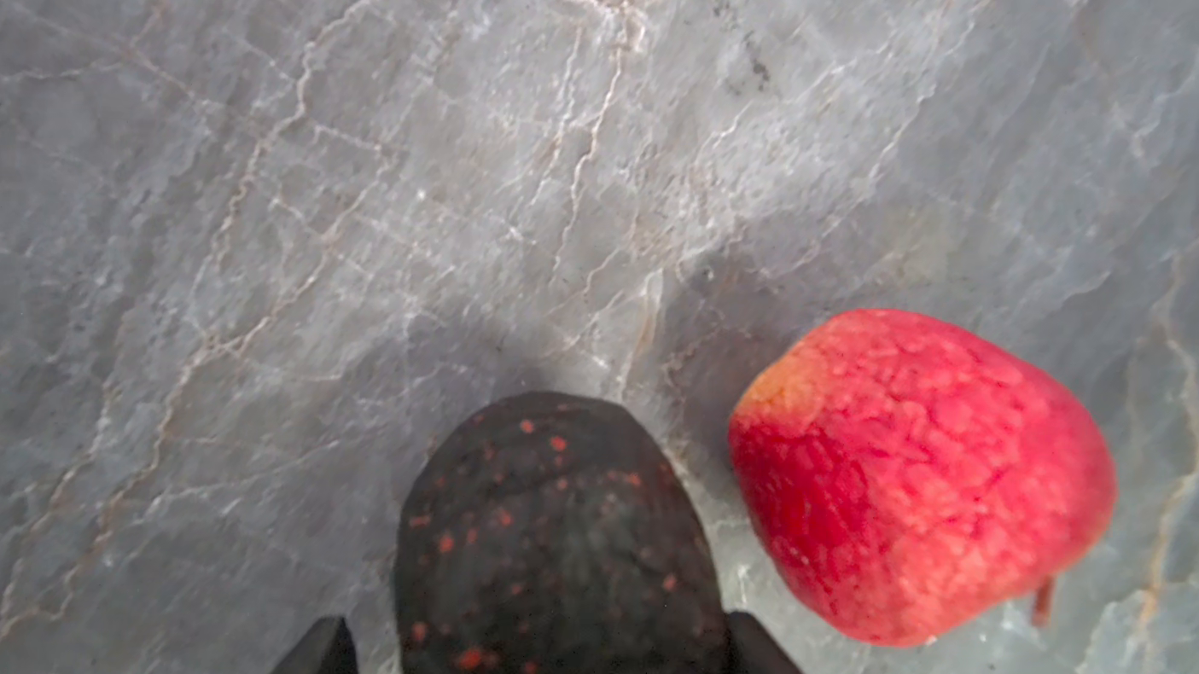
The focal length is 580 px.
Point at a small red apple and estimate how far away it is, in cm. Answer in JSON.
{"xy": [924, 466], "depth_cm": 8.0}
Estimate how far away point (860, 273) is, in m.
0.130
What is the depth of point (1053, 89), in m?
0.137
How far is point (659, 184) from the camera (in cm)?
12.3
